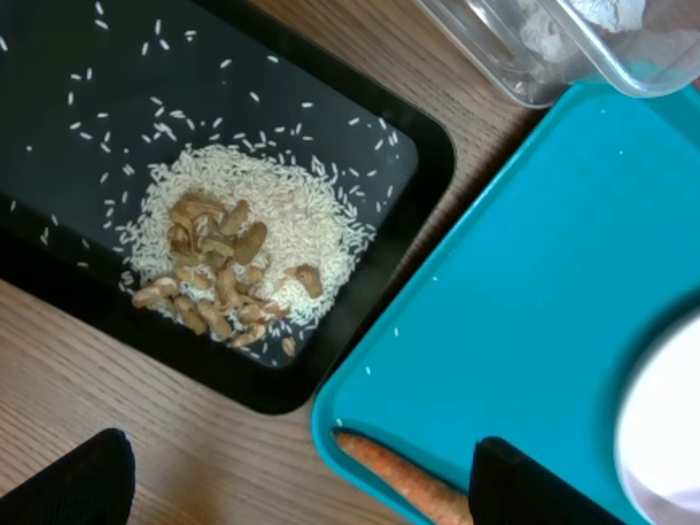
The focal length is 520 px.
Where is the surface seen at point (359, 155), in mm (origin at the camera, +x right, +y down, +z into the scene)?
(5, -61, 304)

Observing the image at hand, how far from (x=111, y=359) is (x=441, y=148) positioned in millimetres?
241

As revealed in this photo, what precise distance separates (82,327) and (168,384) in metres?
0.064

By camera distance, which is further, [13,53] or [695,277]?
[695,277]

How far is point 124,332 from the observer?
301mm

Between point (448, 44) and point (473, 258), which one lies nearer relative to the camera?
point (448, 44)

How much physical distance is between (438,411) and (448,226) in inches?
4.84

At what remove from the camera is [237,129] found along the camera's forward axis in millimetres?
294

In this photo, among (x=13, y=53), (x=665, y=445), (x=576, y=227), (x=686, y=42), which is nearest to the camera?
(x=686, y=42)

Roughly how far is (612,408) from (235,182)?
0.931 ft

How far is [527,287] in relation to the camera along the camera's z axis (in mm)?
332

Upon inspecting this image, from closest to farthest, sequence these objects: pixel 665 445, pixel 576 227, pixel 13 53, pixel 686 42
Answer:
pixel 686 42 → pixel 13 53 → pixel 576 227 → pixel 665 445

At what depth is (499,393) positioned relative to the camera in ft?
1.144

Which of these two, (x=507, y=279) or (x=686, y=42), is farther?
(x=507, y=279)

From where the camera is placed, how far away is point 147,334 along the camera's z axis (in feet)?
1.010

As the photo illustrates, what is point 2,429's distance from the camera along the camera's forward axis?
12.92 inches

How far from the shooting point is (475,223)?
318 millimetres

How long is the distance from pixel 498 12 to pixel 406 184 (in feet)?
0.324

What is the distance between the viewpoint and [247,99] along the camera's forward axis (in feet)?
0.954

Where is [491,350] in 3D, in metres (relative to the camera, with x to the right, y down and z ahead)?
(0.089, 0.056, 0.341)

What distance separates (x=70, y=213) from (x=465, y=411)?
10.95 inches

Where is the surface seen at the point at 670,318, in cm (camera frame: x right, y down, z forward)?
(20.1, 3.5, 34.5)

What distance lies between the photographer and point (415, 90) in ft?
0.982
